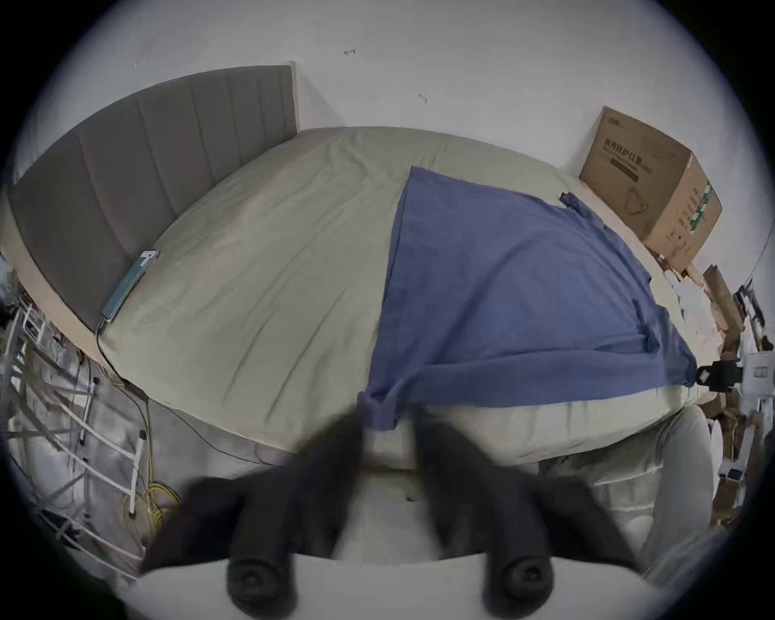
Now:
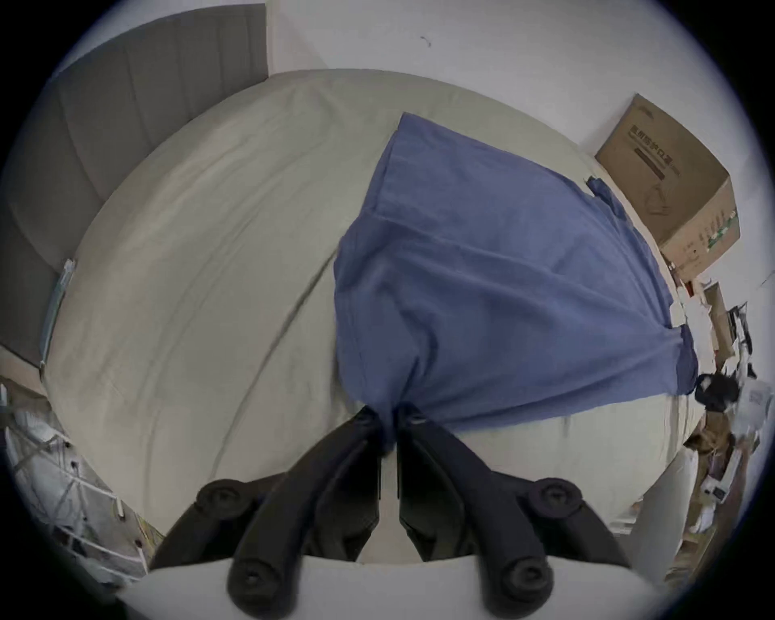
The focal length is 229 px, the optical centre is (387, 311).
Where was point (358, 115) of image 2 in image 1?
[380, 169]
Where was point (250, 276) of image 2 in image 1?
[336, 257]
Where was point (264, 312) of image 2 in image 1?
[349, 272]
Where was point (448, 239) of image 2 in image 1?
[447, 237]
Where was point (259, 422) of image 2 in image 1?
[348, 323]
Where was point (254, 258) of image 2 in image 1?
[337, 249]
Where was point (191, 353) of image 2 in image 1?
[298, 294]
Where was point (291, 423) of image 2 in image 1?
[368, 321]
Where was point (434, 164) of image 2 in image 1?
[436, 199]
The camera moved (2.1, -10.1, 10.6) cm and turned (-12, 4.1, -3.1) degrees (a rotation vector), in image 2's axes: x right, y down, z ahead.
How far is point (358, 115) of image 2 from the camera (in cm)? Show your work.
In image 1: (380, 169)
Lens distortion: too large to triangulate
Estimated depth ~ 27.6 cm
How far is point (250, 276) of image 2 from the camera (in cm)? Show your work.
In image 1: (336, 257)
Lens distortion: too large to triangulate
Estimated depth ~ 14.4 cm
